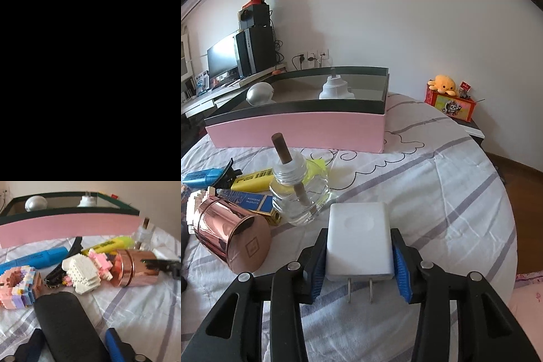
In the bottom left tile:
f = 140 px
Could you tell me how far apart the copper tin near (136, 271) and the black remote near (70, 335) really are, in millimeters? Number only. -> 97
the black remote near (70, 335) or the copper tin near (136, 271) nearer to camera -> black remote
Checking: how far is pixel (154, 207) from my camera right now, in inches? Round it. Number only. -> 63
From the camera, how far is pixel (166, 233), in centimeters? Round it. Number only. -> 36
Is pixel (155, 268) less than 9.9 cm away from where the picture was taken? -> no
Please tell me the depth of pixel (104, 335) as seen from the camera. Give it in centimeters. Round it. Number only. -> 11
